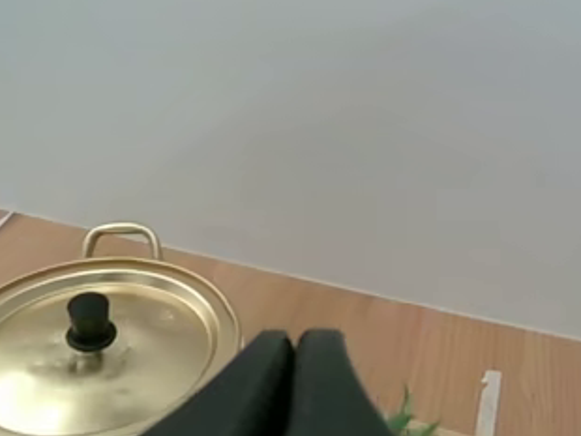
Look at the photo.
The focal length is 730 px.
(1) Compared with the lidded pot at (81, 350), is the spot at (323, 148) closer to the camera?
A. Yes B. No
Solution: B
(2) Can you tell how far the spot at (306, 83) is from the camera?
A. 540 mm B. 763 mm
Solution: A
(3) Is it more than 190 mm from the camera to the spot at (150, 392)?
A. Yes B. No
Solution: A
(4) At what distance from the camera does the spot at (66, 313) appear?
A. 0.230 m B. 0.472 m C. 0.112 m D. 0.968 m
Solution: B
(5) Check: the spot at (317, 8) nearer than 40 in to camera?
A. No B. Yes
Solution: B
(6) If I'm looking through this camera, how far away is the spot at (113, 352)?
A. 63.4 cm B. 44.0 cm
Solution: B
